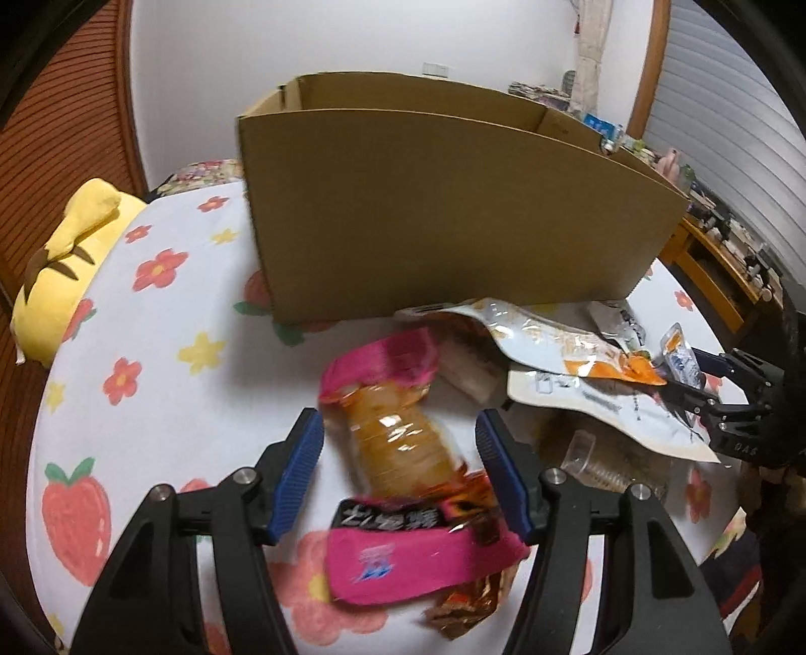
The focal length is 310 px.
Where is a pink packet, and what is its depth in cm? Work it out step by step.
Pixel: (404, 357)
Opposite edges: (322, 375), (437, 354)
Apparent span = √((437 − 322)² + (375 − 354)²) = 117 px
Actual span ≈ 5.4 cm
Distance from the camera = focal length × actual span ÷ apparent span = 310 × 5.4 ÷ 117 = 14.3 cm
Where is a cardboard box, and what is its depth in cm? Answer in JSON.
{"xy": [396, 192], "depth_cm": 12.2}
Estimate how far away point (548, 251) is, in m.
0.17
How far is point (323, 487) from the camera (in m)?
0.12
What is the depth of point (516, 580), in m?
0.10
